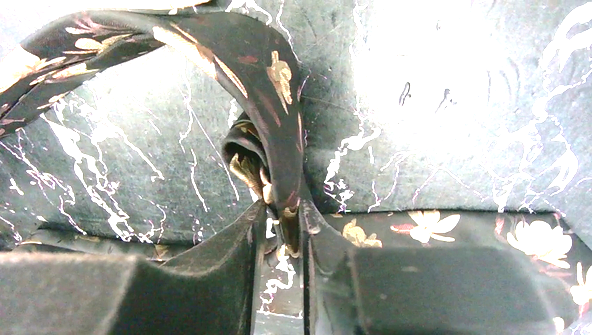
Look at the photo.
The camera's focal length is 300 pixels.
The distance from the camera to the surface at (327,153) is one hundred eighty-three millimetres.
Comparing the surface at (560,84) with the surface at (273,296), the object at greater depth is the surface at (273,296).
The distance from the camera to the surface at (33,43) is one hundred fourteen millimetres.
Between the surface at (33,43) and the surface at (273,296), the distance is two hundred forty-five millimetres.
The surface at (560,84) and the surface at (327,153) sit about one hundred eighteen millimetres from each other.
